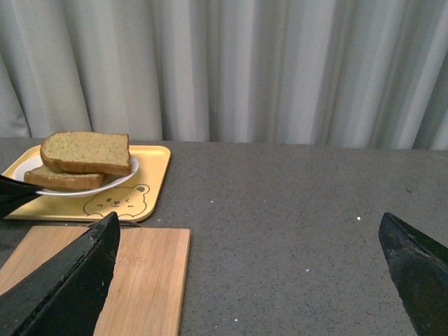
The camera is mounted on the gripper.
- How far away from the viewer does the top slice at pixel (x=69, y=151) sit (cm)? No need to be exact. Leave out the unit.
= 53
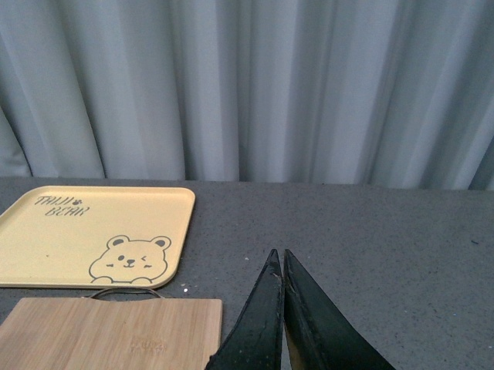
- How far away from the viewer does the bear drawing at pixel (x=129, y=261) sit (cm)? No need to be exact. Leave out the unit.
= 43
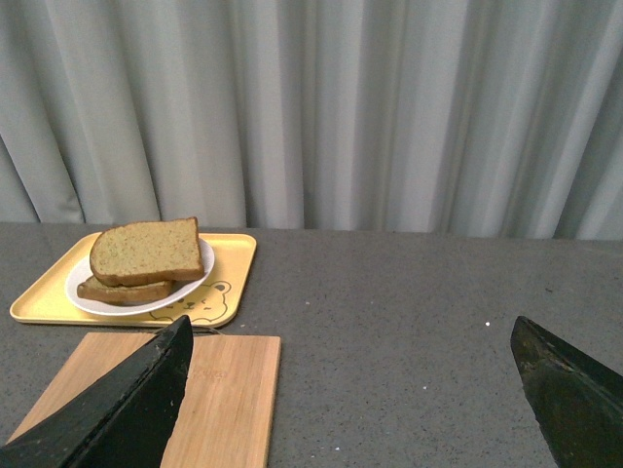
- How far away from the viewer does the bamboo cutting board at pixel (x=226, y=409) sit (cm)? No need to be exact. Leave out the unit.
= 37
